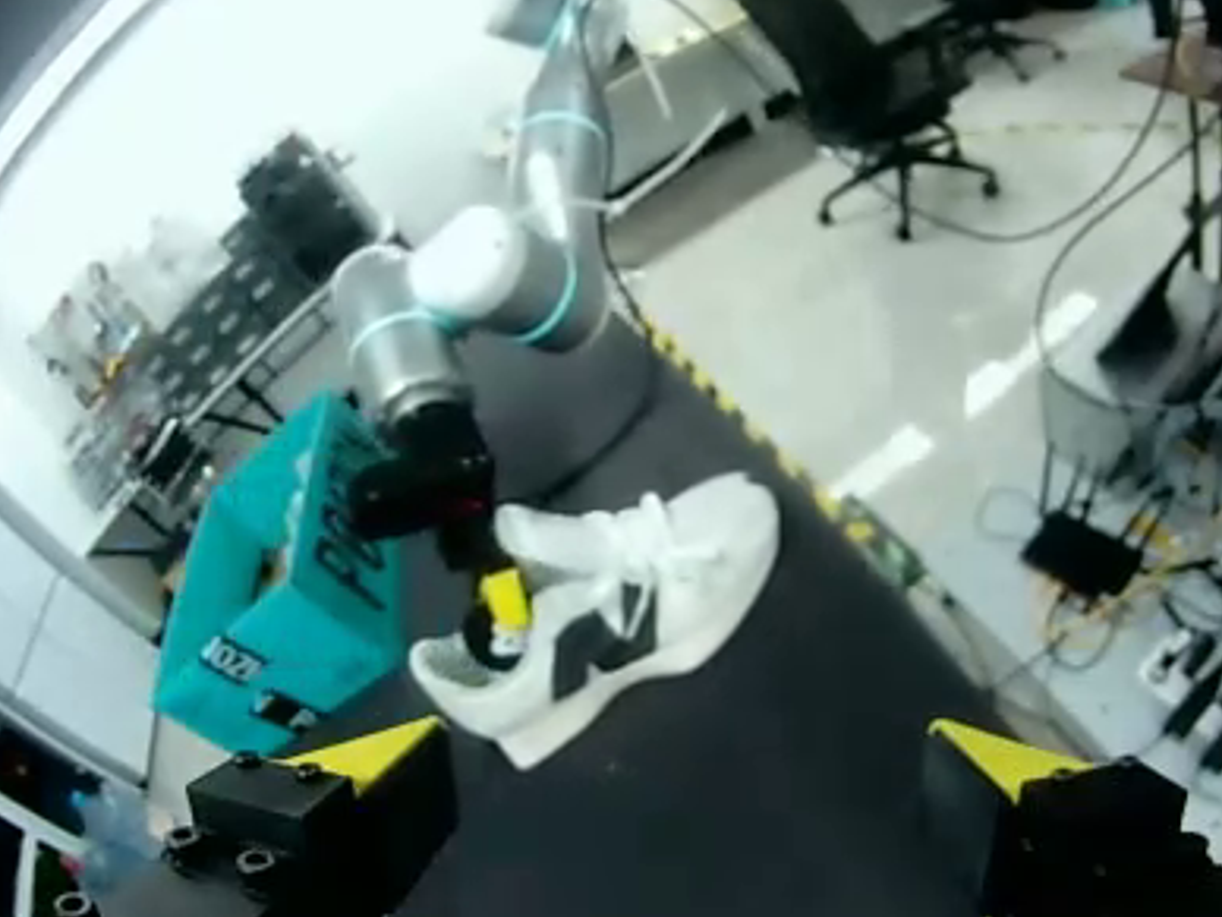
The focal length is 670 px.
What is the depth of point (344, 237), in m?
2.46
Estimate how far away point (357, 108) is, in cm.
247.2
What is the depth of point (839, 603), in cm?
45.3
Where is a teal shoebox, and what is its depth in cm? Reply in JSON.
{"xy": [288, 609], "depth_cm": 52.9}
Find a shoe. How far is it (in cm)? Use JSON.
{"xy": [644, 587], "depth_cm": 45.7}
